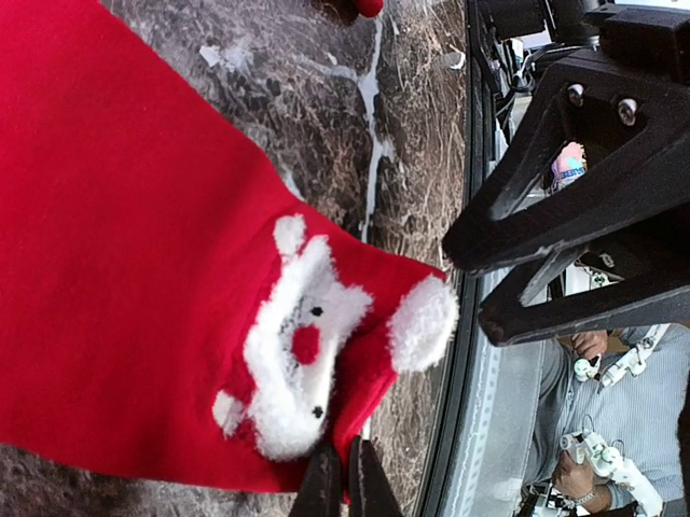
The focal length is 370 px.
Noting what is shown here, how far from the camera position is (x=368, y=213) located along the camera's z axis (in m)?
0.136

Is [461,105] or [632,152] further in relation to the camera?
[461,105]

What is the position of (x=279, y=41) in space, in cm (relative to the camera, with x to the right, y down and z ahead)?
(-1.7, -6.8, 10.0)

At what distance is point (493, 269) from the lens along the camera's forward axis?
0.087 meters

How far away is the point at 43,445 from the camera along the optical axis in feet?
0.151

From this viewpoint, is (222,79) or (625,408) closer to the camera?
(222,79)

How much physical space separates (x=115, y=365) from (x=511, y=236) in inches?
3.57

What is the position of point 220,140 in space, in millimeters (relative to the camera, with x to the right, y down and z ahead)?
(-27, -28, 80)

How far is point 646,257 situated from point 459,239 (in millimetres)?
67

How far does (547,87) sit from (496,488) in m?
0.408

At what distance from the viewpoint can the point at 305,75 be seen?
0.359 ft

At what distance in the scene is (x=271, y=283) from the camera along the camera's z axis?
0.296 ft

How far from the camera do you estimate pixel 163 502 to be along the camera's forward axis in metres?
0.066

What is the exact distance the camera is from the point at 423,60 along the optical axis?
7.45 inches

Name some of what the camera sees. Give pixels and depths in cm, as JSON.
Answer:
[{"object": "Santa sock", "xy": [130, 270], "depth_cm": 6.3}]

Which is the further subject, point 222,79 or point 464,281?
point 464,281

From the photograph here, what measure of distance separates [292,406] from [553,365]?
2.878 feet

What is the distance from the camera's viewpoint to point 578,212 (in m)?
0.071
